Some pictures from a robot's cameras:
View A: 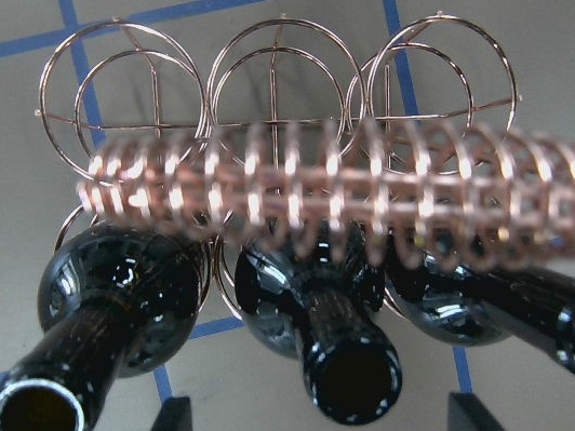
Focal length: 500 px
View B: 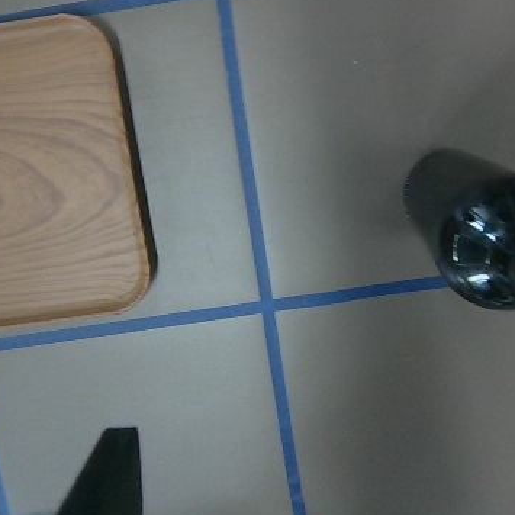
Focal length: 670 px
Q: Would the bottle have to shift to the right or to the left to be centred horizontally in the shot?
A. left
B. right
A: A. left
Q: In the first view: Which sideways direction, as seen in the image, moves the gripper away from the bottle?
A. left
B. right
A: B. right
